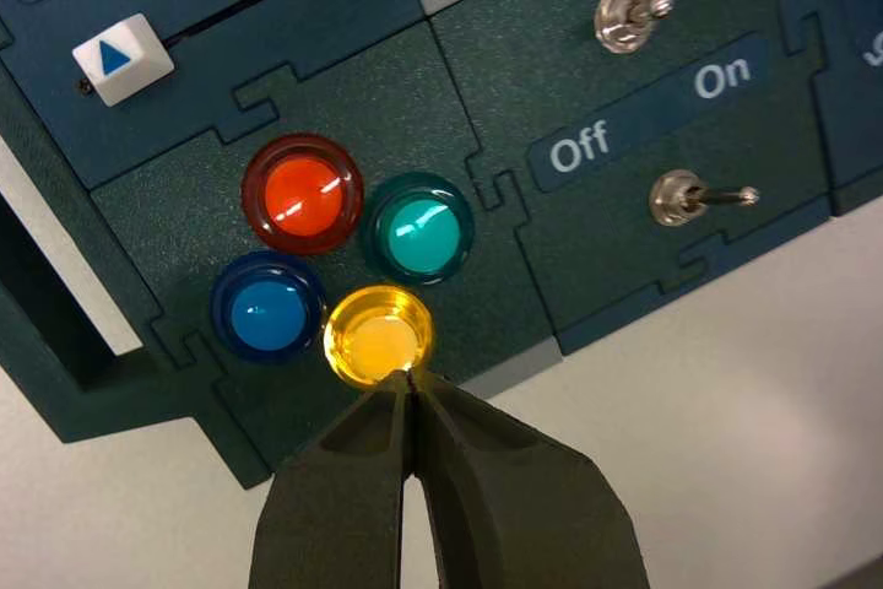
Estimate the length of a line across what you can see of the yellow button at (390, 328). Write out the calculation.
Actual span ≈ 3.3 cm
Edges: (325, 355), (429, 313)
Span in the image = √((429 − 325)² + (355 − 313)²) = 112 px
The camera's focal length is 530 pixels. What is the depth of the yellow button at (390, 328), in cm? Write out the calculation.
Distance from the camera = focal length × actual span ÷ span in the image = 530 × 3.3 ÷ 112 = 15.6 cm
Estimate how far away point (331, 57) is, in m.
0.137
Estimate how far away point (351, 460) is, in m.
0.085
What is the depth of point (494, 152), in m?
0.150
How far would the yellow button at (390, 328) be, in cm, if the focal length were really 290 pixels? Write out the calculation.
Distance from the camera = focal length × actual span ÷ span in the image = 290 × 3.3 ÷ 112 = 8.5 cm
